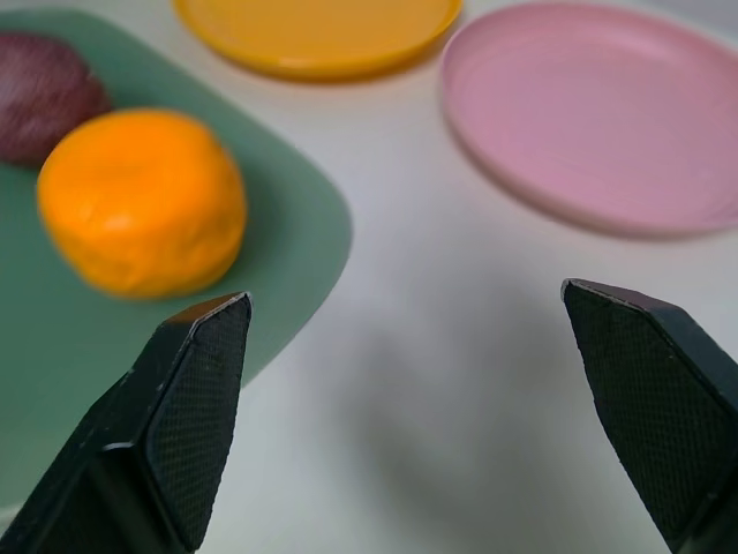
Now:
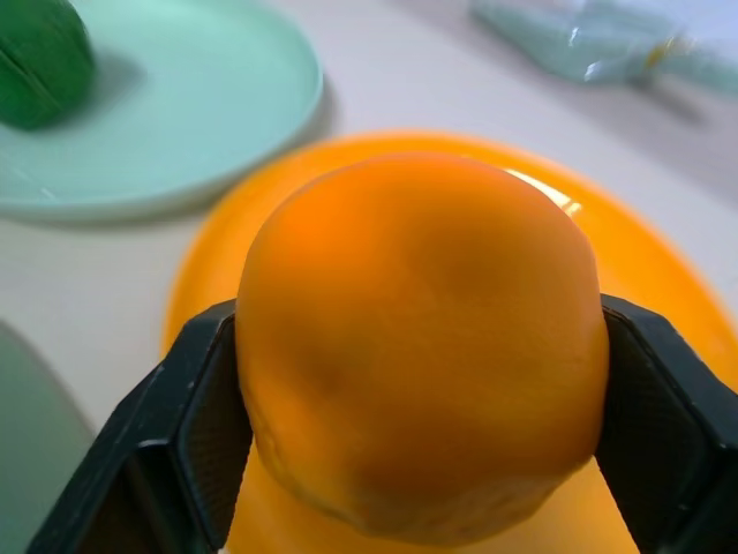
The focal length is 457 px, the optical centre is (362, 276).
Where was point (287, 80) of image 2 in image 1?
out of view
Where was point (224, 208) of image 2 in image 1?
out of view
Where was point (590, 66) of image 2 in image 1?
out of view
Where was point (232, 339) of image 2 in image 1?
on the gripper
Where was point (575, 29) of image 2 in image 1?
out of view
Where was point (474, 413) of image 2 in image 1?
out of view
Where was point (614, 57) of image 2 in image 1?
out of view
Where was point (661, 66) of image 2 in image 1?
out of view
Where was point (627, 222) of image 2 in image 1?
out of view
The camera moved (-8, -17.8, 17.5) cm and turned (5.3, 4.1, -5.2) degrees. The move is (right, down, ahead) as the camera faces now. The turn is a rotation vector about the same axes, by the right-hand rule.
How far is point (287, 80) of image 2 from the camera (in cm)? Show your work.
In image 1: out of view, so can't triangulate
Depth ≈ 23.6 cm
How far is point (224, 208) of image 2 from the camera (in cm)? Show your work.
In image 1: out of view, so can't triangulate
Depth ≈ 16.4 cm
